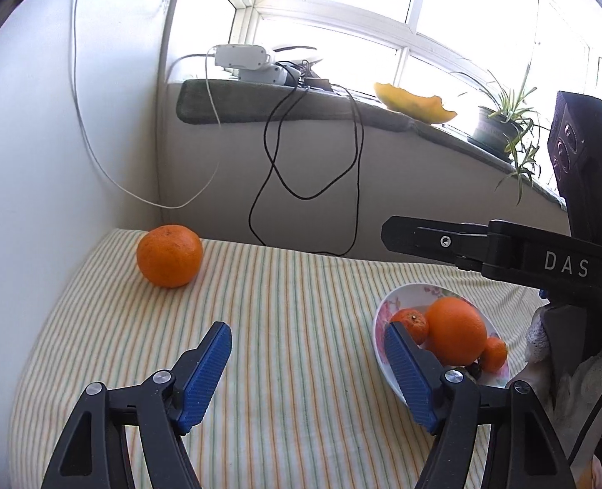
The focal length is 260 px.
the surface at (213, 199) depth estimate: 47.1 cm.
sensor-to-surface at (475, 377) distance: 18.3 cm.
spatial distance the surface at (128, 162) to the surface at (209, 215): 20.3 cm.
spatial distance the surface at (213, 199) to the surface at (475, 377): 49.6 cm.
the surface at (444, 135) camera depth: 41.5 cm.
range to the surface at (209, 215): 49.0 cm.
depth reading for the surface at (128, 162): 32.3 cm.
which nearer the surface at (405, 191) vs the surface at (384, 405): The surface at (384, 405).
